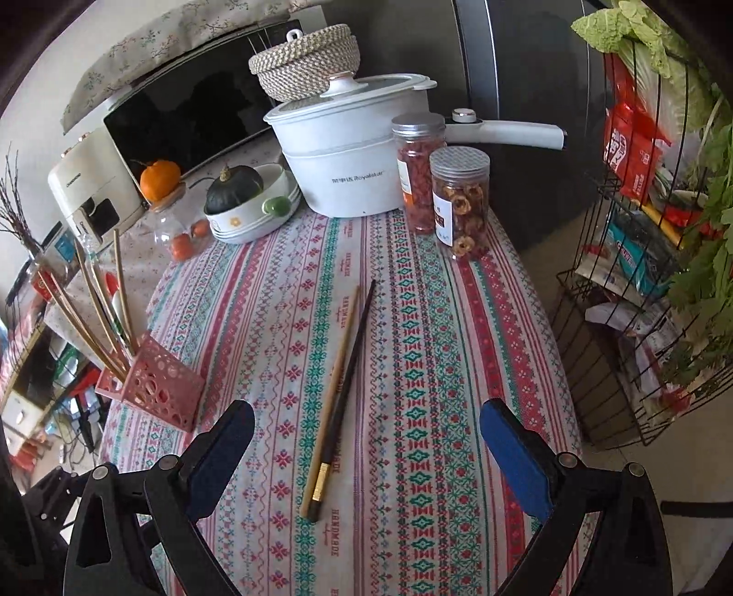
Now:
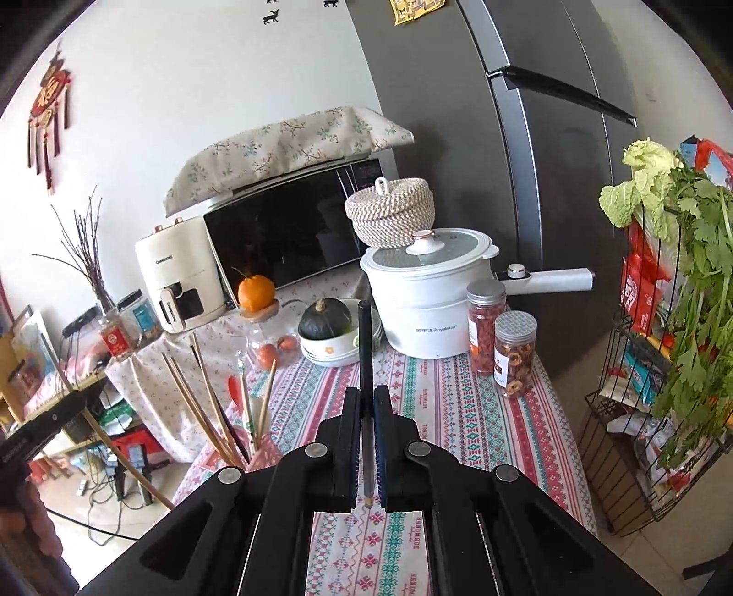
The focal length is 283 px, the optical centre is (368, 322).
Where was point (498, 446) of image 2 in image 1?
[444, 324]
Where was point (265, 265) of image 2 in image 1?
[174, 152]
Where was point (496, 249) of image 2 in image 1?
[433, 82]
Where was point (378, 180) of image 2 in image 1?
[290, 33]
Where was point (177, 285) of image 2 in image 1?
[90, 201]
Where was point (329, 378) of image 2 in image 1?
[241, 256]
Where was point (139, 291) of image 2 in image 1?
[58, 224]
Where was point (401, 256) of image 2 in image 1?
[313, 101]
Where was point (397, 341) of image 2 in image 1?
[315, 200]
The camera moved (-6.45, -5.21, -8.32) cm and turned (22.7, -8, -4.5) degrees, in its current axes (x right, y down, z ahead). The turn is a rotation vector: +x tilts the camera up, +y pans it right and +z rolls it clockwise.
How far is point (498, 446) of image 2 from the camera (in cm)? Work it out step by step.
In image 1: (444, 324)
Lens distortion: too large to triangulate
Depth ~ 31.3 cm
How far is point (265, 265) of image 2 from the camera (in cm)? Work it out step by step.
In image 1: (174, 152)
Lens distortion: too large to triangulate
Depth ~ 63.6 cm
